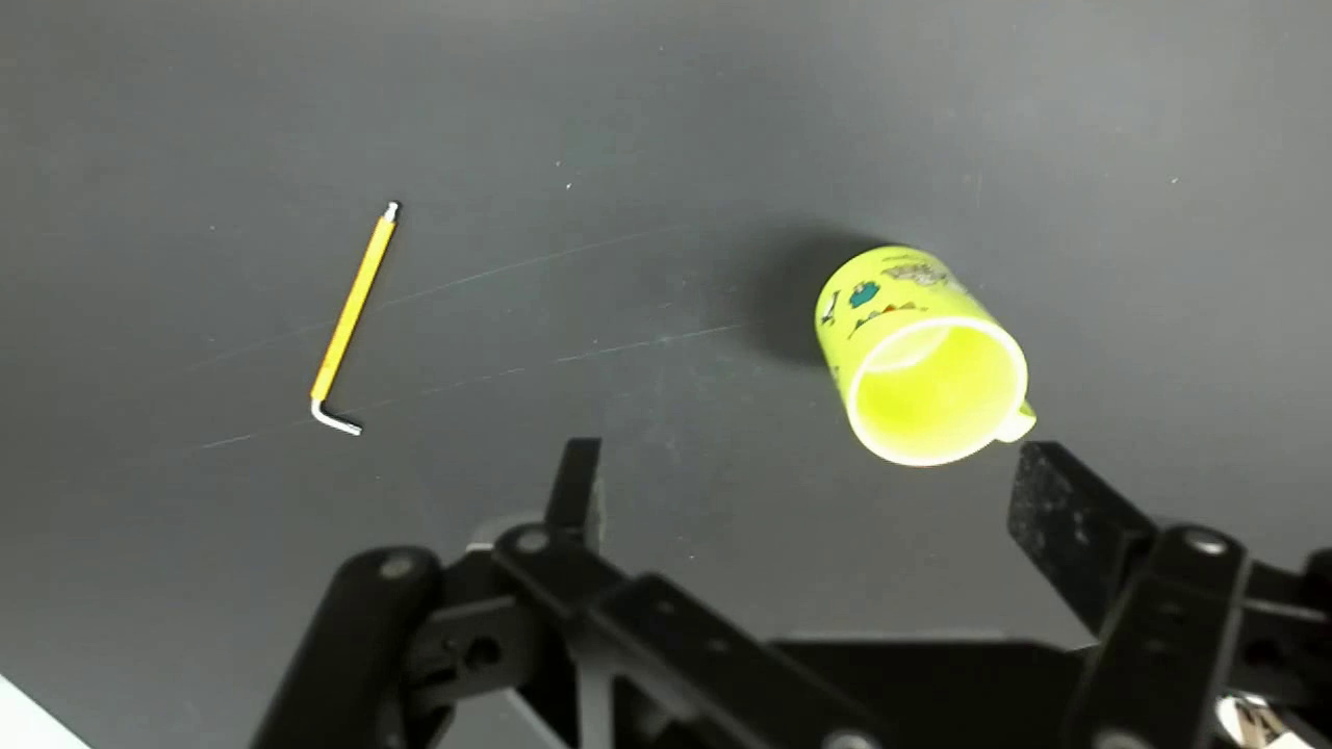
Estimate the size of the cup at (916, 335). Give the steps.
True size: about 12.2 cm
Edge pixels: (882, 246), (963, 457)
Apparent size = sqrt((963 - 882)^2 + (457 - 246)^2) = 226 px
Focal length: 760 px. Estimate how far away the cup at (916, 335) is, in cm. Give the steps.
Depth = focal length * true size / apparent size = 760 * 12.2 / 226 = 41.0 cm
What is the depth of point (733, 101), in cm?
39.3
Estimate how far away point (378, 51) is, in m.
0.379
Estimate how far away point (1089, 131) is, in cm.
40.2
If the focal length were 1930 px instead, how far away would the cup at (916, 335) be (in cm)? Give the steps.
Depth = focal length * true size / apparent size = 1930 * 12.2 / 226 = 104.2 cm
